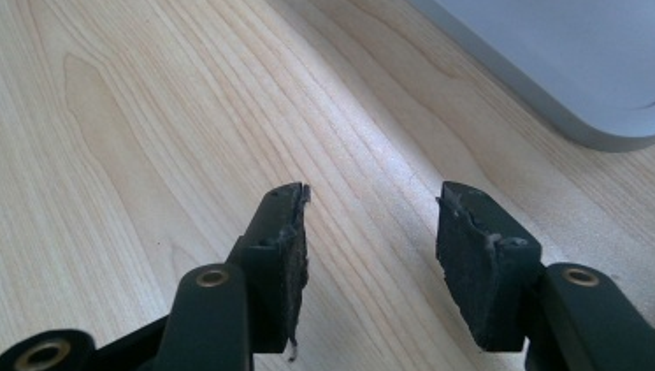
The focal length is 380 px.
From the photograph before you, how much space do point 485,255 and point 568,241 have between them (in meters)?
0.066

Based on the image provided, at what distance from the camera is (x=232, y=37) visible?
0.179 m

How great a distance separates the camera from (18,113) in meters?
0.202

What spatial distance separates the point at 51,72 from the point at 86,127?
4.5cm

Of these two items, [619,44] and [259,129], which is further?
[259,129]

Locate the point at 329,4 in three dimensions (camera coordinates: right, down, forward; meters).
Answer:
(0.001, -0.080, 0.171)

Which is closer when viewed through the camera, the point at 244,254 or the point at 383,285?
the point at 244,254

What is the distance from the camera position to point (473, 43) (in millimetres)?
141

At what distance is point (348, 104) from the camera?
0.154 m

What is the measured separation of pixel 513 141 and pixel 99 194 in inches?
6.83

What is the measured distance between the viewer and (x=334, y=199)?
0.144 m

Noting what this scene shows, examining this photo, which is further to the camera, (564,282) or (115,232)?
(115,232)

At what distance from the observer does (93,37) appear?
0.667ft

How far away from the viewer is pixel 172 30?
0.190 metres

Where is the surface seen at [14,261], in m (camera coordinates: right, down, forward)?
(-0.140, 0.034, 0.175)

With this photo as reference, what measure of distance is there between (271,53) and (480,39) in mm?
87

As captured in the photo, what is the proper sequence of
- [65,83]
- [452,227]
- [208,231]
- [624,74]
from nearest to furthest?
1. [452,227]
2. [624,74]
3. [208,231]
4. [65,83]

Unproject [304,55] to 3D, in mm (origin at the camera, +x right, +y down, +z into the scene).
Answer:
(-10, -56, 166)

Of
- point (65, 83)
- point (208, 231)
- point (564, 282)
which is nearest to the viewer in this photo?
point (564, 282)

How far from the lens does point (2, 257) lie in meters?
0.177

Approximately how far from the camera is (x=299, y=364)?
0.130 meters

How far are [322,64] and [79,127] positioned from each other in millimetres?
122

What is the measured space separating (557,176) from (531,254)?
0.072 meters
